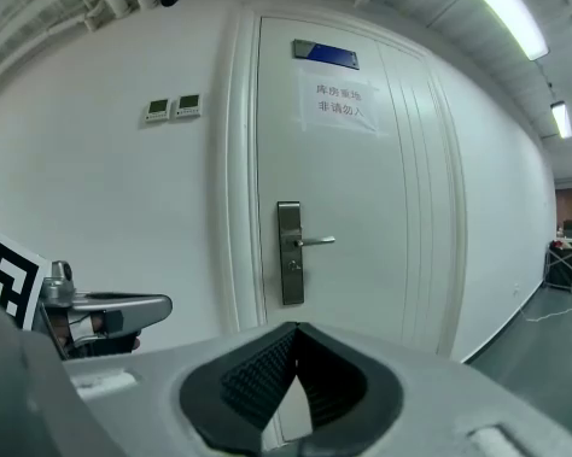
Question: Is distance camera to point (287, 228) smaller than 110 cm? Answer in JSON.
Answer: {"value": true}

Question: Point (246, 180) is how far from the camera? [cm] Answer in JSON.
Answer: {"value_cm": 53}

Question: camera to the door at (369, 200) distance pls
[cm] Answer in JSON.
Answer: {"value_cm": 60}

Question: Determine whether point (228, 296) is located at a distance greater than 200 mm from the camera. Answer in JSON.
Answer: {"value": true}

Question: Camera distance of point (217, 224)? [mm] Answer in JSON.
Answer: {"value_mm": 523}

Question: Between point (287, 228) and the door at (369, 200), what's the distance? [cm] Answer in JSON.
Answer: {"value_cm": 31}

